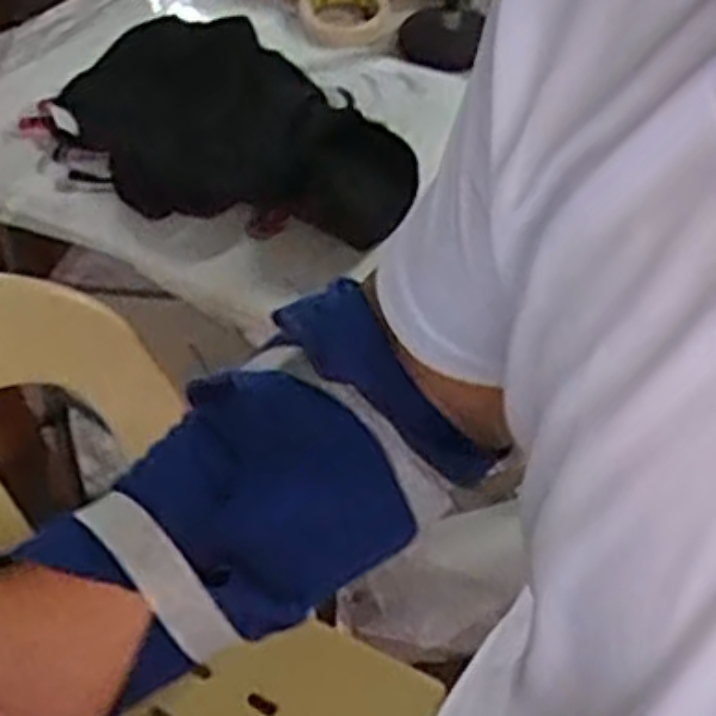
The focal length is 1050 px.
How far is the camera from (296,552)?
37.4 cm

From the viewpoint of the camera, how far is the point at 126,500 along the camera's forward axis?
395 millimetres

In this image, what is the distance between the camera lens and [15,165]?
3.270 feet

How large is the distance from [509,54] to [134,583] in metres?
0.22

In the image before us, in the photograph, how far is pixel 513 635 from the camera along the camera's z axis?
18.36 inches

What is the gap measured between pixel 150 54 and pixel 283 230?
27.6cm

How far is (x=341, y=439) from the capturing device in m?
0.39

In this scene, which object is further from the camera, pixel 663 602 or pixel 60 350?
pixel 60 350

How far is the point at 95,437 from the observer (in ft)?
4.96

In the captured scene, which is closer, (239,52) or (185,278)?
(185,278)

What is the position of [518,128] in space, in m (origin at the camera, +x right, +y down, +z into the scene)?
(0.042, -0.060, 0.274)

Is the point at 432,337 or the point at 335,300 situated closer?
the point at 432,337

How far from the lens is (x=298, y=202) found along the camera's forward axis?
3.066 feet

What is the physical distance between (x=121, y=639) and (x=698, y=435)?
24.6 centimetres

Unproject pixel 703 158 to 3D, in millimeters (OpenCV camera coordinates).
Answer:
(73, -42, 220)

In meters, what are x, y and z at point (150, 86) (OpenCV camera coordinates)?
(-0.200, -0.263, 1.015)

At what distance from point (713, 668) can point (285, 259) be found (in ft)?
2.23

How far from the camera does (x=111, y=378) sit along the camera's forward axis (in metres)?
0.90

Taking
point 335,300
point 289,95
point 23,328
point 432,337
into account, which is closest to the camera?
point 432,337

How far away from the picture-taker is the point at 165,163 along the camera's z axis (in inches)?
37.59

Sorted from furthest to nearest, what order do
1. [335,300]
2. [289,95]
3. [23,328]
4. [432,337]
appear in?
[289,95], [23,328], [335,300], [432,337]

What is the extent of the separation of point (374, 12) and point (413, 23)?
58 millimetres

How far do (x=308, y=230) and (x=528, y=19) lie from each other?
651 millimetres
